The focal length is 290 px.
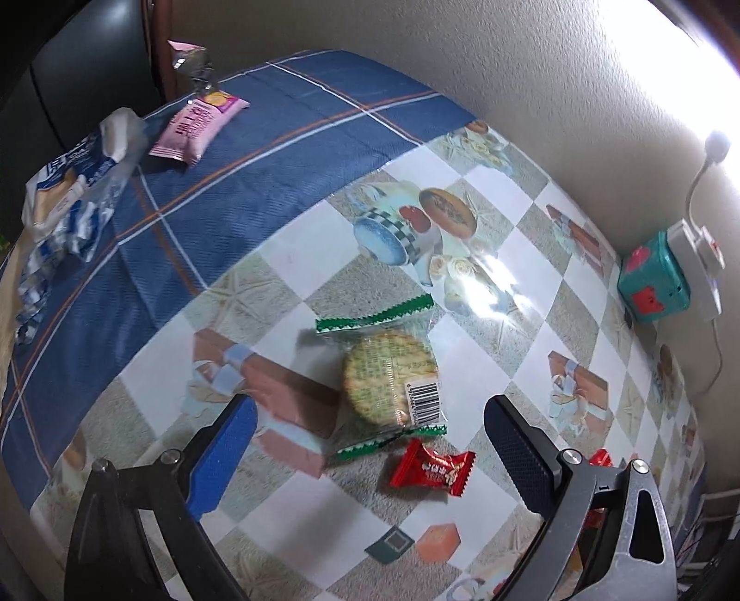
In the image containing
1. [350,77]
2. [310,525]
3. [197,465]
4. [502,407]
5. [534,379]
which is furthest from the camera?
[350,77]

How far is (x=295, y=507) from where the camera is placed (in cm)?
12.6

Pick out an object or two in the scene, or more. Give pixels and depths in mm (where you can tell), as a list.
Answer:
- cracker pack (391, 377): 139 mm
- red candy (433, 469): 132 mm
- blue-white bag (65, 194)
- pink pack (197, 127): 163 mm

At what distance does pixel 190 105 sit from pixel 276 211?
0.472 feet

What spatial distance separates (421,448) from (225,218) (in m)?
0.191

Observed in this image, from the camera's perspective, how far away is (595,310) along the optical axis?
0.714 feet

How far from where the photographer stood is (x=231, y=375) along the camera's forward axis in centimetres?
14.3

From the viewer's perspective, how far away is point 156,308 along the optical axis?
143 mm

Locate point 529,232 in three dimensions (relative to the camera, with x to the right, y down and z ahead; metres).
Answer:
(0.150, -0.080, 0.227)

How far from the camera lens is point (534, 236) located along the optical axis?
0.227m

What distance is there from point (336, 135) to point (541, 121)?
24.8cm

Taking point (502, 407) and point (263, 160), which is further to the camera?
point (263, 160)

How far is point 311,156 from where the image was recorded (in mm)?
205

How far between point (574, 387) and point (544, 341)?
0.166 feet

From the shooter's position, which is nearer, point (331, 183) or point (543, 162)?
point (331, 183)

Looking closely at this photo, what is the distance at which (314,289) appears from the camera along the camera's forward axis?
168 mm

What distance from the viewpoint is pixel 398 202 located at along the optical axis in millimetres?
204

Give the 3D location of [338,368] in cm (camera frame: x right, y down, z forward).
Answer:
(-1.7, 2.8, 15.6)
